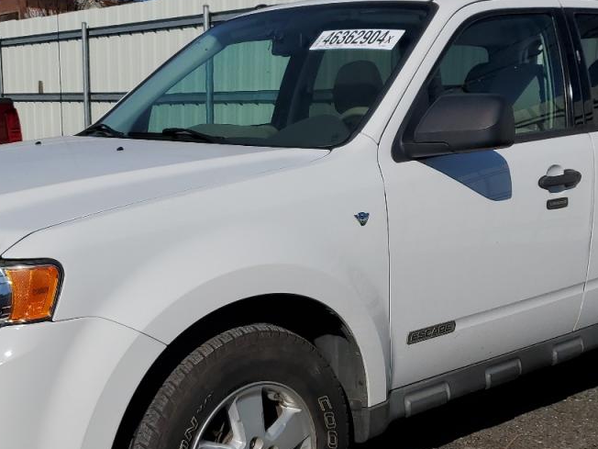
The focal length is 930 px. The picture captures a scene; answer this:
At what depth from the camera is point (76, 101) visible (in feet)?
47.9

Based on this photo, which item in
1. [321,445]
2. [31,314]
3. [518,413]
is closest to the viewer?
[31,314]

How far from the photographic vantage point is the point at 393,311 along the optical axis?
313 centimetres

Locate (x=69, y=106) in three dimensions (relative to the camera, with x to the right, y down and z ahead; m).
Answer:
(-3.63, -1.86, 14.85)

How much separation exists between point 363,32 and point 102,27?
437 inches

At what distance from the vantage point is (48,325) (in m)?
2.35

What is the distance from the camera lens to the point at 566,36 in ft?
13.3

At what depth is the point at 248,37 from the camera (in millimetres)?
4134

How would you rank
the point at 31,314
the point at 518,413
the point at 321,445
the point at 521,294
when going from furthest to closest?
the point at 518,413 > the point at 521,294 > the point at 321,445 > the point at 31,314

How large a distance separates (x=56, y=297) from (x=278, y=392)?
32.2 inches

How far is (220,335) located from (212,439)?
33 cm

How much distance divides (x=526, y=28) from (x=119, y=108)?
71.1 inches

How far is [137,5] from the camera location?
1400 cm

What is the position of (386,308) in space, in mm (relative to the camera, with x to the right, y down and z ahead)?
(291, 282, 3100)

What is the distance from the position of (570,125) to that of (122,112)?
1932 millimetres

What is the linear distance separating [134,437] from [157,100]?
6.44ft

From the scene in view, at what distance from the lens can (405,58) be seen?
3.38 meters

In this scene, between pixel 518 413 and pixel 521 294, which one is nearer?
pixel 521 294

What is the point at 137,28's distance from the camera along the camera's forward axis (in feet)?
43.8

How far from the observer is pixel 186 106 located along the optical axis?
3952 millimetres

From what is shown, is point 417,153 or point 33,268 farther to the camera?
point 417,153

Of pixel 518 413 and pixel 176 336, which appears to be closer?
pixel 176 336

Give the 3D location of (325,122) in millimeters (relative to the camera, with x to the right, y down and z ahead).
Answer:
(91, -357, 3334)
